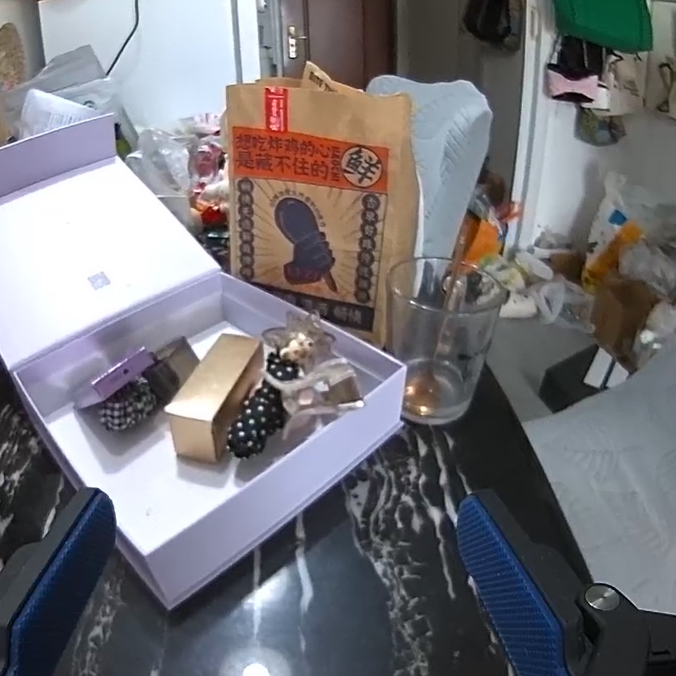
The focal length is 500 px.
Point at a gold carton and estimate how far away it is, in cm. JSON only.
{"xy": [200, 414], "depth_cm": 32.9}
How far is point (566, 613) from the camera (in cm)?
6.9
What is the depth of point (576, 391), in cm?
125.1
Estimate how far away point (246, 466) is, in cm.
34.8
